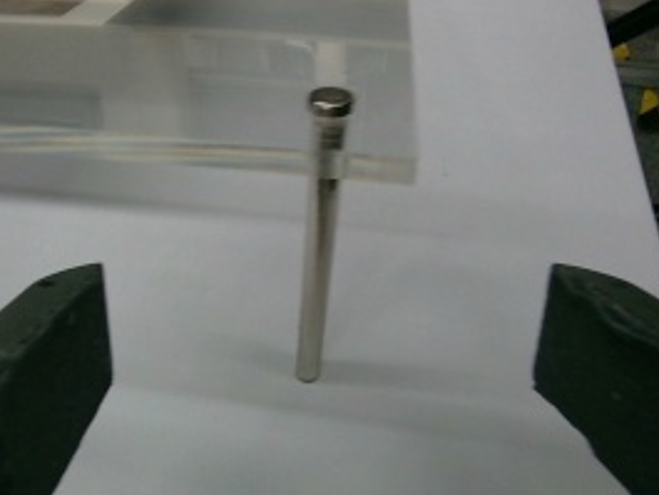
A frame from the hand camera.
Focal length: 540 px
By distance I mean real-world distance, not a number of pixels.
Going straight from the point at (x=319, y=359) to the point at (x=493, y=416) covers 0.042 metres.
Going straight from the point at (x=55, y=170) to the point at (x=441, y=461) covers 0.143 metres.
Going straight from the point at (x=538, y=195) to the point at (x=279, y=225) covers 0.079 metres.
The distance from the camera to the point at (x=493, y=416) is 0.127 metres.
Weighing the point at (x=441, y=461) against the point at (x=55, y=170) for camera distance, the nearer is the point at (x=441, y=461).
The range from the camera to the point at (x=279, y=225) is 0.159 metres.
